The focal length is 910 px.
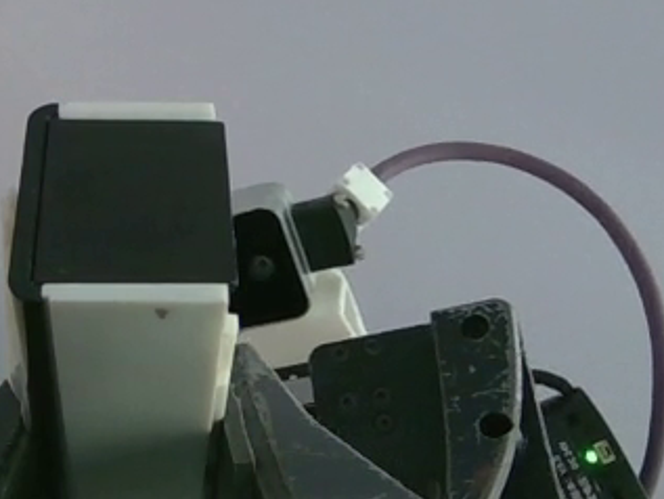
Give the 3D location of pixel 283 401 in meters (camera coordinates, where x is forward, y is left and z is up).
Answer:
(0.119, 0.007, -0.020)

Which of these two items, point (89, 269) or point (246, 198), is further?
point (246, 198)

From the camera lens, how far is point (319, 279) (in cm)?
30.6

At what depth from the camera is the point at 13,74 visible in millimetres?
786

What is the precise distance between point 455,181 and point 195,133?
0.727m

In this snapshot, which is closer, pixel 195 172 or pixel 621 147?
pixel 195 172

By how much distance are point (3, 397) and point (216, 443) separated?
29 mm

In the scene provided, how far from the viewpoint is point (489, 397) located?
246 millimetres

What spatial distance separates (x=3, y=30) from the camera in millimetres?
776

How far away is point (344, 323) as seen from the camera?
305 millimetres

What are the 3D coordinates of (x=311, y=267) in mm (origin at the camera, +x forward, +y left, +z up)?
(303, 8, -6)

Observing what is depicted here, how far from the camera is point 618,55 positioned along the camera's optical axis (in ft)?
2.606

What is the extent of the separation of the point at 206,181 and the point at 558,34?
0.737 metres

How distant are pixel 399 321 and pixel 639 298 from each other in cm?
20.3

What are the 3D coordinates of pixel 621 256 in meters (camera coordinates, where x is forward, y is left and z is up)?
(0.832, -0.238, -0.006)

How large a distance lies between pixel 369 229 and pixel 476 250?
0.093 m

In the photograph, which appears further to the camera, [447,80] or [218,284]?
[447,80]

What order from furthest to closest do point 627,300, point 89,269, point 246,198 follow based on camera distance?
point 627,300 → point 246,198 → point 89,269

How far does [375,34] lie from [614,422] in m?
0.407

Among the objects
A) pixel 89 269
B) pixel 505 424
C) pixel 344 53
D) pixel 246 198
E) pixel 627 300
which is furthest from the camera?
pixel 627 300

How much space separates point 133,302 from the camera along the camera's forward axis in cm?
8.8

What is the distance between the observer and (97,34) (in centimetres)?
77.9

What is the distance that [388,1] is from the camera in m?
0.779
